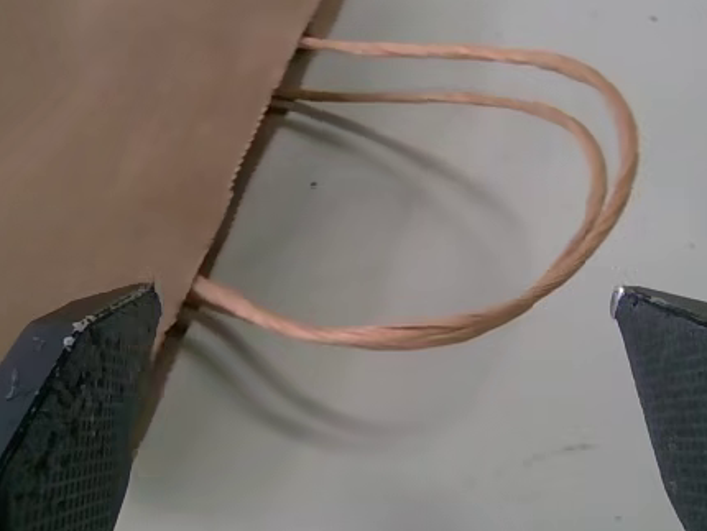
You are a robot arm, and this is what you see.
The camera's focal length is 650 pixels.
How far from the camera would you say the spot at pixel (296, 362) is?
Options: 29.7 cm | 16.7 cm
16.7 cm
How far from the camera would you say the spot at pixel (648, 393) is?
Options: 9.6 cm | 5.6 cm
9.6 cm
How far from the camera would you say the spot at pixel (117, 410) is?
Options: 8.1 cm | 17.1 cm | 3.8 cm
8.1 cm
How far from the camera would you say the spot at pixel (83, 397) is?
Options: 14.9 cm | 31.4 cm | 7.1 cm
7.1 cm
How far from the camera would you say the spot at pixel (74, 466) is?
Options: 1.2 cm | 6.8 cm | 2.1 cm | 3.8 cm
6.8 cm
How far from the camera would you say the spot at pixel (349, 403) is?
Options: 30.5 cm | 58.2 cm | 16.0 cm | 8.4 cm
16.0 cm
